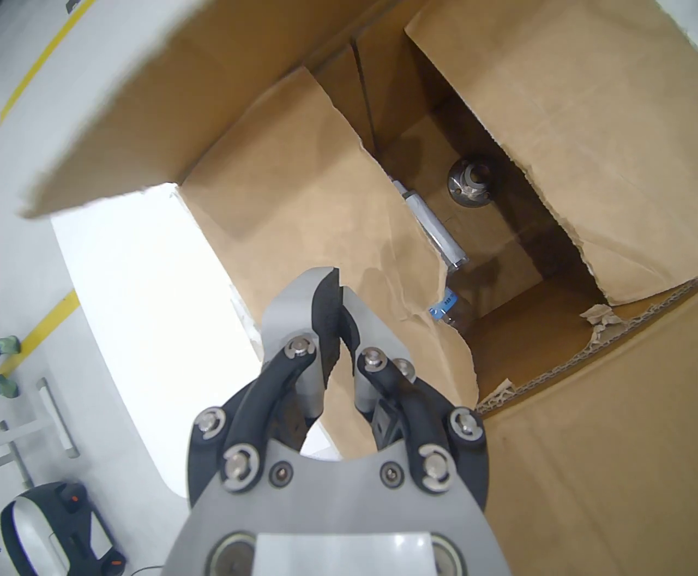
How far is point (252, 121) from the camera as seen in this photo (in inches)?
6.45

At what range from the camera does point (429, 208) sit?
0.878 ft

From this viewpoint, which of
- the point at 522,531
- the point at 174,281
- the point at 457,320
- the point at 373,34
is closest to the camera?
the point at 522,531

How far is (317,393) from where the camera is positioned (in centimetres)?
9.1

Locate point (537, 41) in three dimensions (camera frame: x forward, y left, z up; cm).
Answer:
(12.3, -10.6, 13.2)

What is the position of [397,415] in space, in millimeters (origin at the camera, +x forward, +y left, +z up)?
(73, -17, -36)

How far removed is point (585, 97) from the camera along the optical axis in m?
0.118

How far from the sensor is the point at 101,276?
41.4cm

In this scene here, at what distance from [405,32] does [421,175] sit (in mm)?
141

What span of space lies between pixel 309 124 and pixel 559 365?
20.2 cm

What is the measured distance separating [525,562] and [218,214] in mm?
258

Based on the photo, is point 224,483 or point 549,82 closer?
point 224,483

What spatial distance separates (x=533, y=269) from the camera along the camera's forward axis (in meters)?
0.267

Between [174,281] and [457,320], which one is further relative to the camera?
[174,281]

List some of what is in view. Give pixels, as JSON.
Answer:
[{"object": "blue label", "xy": [442, 306]}, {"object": "slim silvery tube", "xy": [431, 228]}]

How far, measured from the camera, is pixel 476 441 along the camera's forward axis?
0.068 meters

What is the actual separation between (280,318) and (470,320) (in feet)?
0.817

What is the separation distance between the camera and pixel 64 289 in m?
1.246
